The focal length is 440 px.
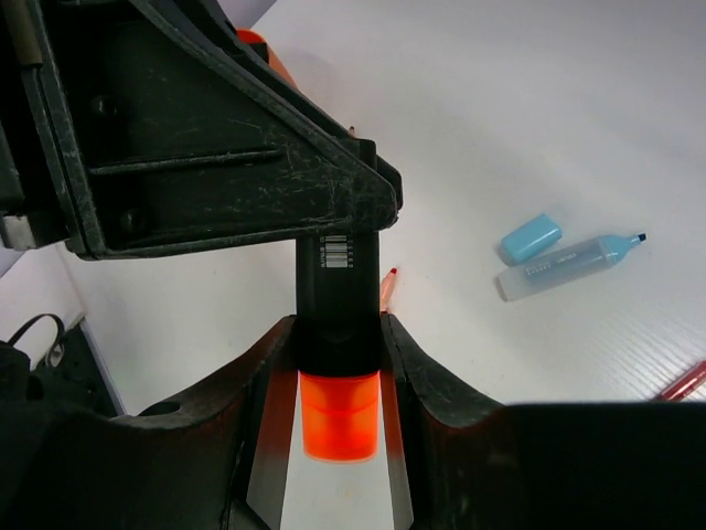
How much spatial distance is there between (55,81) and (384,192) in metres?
0.087

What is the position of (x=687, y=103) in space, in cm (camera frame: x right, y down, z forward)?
(25.2, -12.5, 32.7)

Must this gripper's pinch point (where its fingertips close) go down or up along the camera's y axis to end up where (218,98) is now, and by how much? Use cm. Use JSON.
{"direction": "up", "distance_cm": 6.5}

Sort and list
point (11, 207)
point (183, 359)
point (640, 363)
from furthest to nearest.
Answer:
point (183, 359) → point (640, 363) → point (11, 207)

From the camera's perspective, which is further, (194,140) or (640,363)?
(640,363)

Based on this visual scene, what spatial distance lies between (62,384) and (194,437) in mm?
476

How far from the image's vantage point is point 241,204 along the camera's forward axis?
0.123 metres

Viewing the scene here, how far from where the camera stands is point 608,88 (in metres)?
0.355

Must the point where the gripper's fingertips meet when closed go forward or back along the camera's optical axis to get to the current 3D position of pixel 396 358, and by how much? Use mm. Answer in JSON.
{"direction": "back", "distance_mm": 48}

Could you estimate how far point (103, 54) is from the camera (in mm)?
113

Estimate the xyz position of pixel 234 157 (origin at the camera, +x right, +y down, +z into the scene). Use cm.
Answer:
(-3.3, -3.0, 11.8)

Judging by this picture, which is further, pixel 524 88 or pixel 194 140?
pixel 524 88

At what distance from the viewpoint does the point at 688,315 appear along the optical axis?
11.02 inches

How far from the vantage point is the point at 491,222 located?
0.355 m

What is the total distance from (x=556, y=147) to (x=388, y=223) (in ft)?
0.951

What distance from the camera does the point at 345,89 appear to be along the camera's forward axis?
0.473m

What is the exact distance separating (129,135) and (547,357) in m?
0.288

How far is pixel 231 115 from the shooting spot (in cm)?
11.7

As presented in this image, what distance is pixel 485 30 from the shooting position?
426 millimetres

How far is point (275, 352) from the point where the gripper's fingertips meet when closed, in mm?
45

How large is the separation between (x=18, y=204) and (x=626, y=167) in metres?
0.369

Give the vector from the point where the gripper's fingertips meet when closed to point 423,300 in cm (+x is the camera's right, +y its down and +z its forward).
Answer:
(6.0, 0.7, 20.6)

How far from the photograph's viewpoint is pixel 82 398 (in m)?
0.430

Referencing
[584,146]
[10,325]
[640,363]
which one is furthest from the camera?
[10,325]

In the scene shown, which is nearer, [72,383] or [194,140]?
[194,140]

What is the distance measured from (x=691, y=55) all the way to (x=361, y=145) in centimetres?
36.1

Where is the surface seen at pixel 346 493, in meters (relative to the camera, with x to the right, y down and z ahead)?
(-0.006, 0.169, 0.326)
